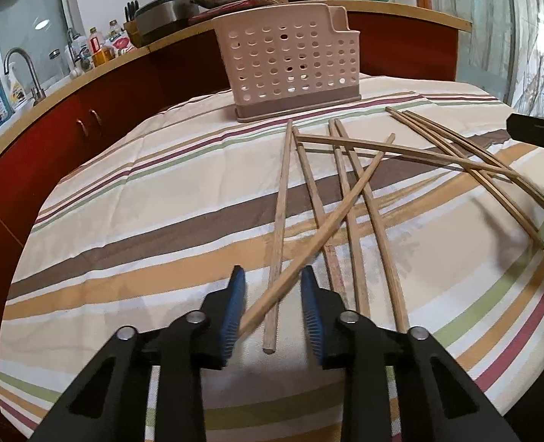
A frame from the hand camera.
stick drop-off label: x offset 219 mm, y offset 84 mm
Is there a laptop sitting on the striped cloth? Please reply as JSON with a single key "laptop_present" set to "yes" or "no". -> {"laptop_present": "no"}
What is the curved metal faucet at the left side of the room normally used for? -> It is normally used for running water, such as for washing things at a sink.
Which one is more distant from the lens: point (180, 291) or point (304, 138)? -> Point (304, 138)
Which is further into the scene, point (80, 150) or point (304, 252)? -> Point (80, 150)
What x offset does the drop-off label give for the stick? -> The label gives an x offset of 219 mm.
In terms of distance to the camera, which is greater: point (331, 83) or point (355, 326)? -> Point (331, 83)
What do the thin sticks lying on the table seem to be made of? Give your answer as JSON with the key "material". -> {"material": "wood"}
